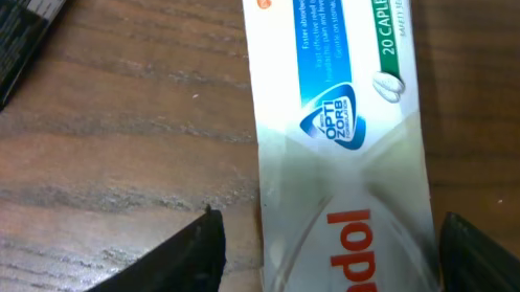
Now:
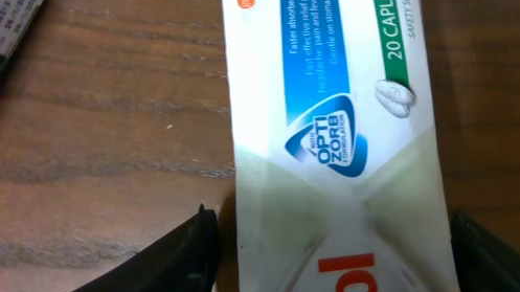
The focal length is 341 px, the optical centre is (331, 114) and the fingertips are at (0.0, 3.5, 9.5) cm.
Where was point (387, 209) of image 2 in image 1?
[381, 176]
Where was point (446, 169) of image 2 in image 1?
[428, 148]
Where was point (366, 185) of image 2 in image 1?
[364, 157]
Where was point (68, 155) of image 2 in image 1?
[103, 114]
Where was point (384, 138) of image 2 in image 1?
[379, 119]
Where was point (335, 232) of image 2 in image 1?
[340, 193]
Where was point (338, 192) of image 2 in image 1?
[342, 162]
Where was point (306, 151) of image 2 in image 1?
[316, 129]
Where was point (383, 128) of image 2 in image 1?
[378, 111]
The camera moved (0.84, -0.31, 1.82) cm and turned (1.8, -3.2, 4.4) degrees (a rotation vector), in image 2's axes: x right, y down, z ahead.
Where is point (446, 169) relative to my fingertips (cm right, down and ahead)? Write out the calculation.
Same point in image 1: (428, 148)
Lens distortion: small
With the camera's turn undone = (428, 148) rotated by (-1.8, 3.2, -4.4) degrees = (452, 151)
Disparity in y = 151 − 169 = -18 px
Pixels from centre = 151 − 114 = 37 px
Depth = (focal length × move down − pixels from centre × move ahead) ÷ disparity = (341 × (-0.31) − 37 × 1.82) ÷ (-18) = (-105.71 − 67.34) ÷ (-18) = -173.05 ÷ (-18) = 9.6 cm
Right of the camera = (x − centre x) × depth ÷ focal length = (446 − 331) × 9.6 ÷ 341 = 3.2 cm
Down from the camera = (y − centre y) × depth ÷ focal length = (169 − 114) × 9.6 ÷ 341 = 1.5 cm
From the fingertips = (right, down, depth) − fingertips = (3.2, 1.5, 9.6) − (0.0, 3.5, 9.5) = (3.2, -2.0, 0.1) cm
Is that point where the fingertips would close? maybe
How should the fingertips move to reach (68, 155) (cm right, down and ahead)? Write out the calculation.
Same point in image 1: (103, 114)
Lens distortion: small
With the camera's turn undone = (103, 114) rotated by (-1.8, 3.2, -4.4) degrees = (130, 141)
Disparity in x = 130 − 68 = 62 px
Pixels from centre = 130 − 331 = -201 px
Depth = (focal length × move right − pixels from centre × move ahead) ÷ disparity = (341 × 0.84 − (-201) × 1.82) ÷ 62 = (286.44 − (-365.82)) ÷ 62 = 652.26 ÷ 62 = 10.5 cm
Right of the camera = (x − centre x) × depth ÷ focal length = (68 − 331) × 10.5 ÷ 341 = -8.1 cm
Down from the camera = (y − centre y) × depth ÷ focal length = (155 − 114) × 10.5 ÷ 341 = 1.3 cm
From the fingertips = (right, down, depth) − fingertips = (-8.1, 1.3, 10.5) − (0.0, 3.5, 9.5) = (-8.1, -2.2, 1.0) cm
Is that point where the fingertips would close? no
